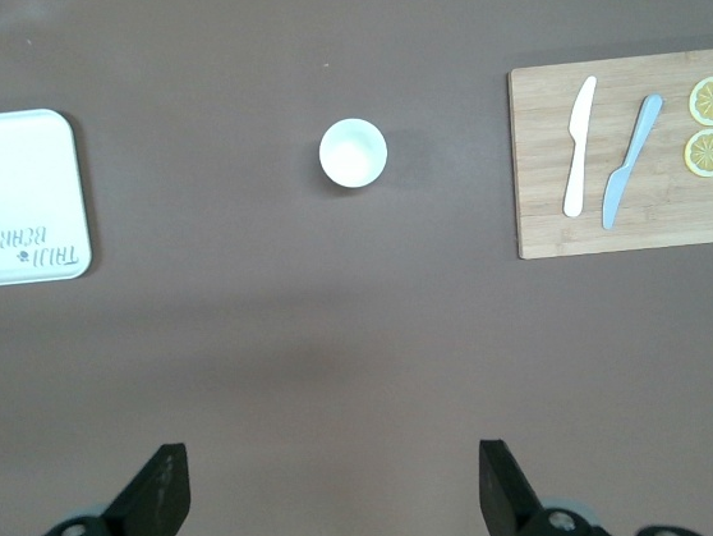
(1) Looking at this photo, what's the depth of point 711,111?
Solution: 60.3 centimeters.
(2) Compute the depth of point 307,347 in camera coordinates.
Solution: 66.7 centimeters.
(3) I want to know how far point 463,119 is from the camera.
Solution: 62.9 centimeters.
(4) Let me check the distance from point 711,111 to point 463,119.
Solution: 30.7 centimeters.
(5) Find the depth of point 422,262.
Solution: 64.9 centimeters.
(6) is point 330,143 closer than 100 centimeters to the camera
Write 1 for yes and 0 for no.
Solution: 1
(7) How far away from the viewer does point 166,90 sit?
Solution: 64.1 centimeters.
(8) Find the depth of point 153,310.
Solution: 67.1 centimeters.
